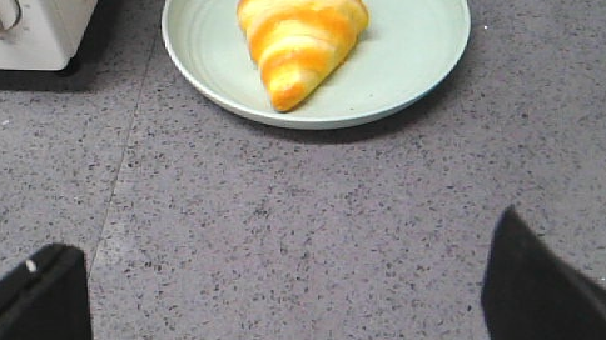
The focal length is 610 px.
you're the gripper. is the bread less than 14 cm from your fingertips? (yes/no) No
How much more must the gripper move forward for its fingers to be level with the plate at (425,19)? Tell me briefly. About 31.5 cm, forward only.
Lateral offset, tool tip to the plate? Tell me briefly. It's 9.9 cm to the right.
